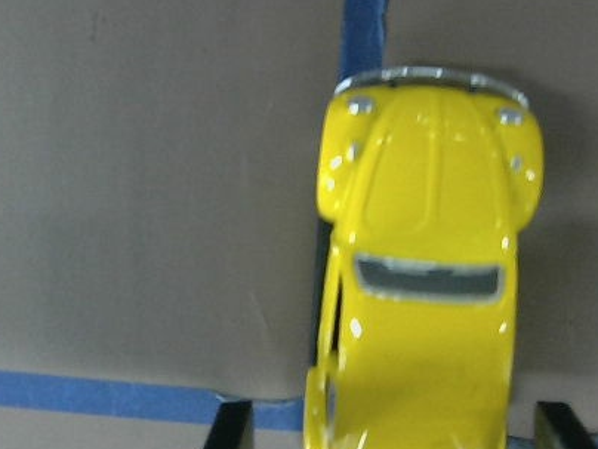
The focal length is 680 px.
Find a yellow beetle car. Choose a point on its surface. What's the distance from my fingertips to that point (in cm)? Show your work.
Where the fingertips would meet: at (391, 435), depth ~ 16.0 cm
Yellow beetle car: at (431, 150), depth ~ 14.0 cm
Ahead = object depth - fingertip depth = 14.0 - 16.0 = -2.0 cm
Right of the fingertips ~ 0.7 cm
Down from the fingertips ~ -6.6 cm
Straight-line distance = sqrt(ahead**2 + right**2 + down**2) = sqrt((-2.0)**2 + 0.7**2 + (-6.6)**2) = 6.9 cm
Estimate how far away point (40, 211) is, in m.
0.165
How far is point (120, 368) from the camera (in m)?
0.172
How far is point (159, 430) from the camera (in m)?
0.175
